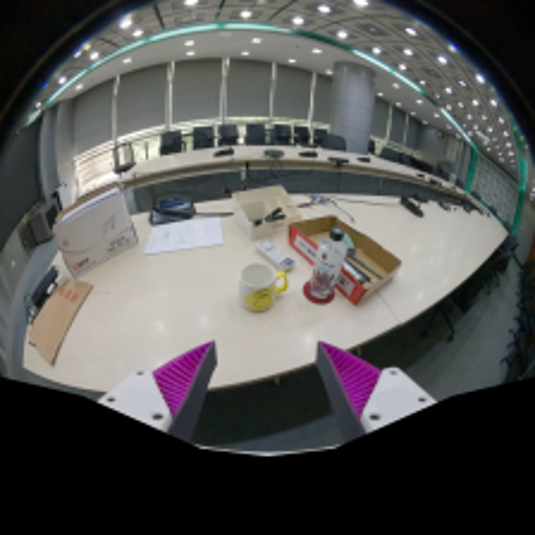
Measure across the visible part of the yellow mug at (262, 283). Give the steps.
Real size ≈ 10.2 cm
Edge pixels: (262, 266), (262, 309)
Apparent size = 309 − 266 = 43 px
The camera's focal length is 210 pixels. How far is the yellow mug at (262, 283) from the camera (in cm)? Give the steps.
Distance = focal length × real size / apparent size = 210 × 10.2 / 43 = 49.8 cm
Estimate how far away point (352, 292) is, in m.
0.522
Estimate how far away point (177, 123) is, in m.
3.706
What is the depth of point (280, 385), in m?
1.120
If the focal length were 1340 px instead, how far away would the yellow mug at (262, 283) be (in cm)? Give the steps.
Distance = focal length × real size / apparent size = 1340 × 10.2 / 43 = 317.9 cm
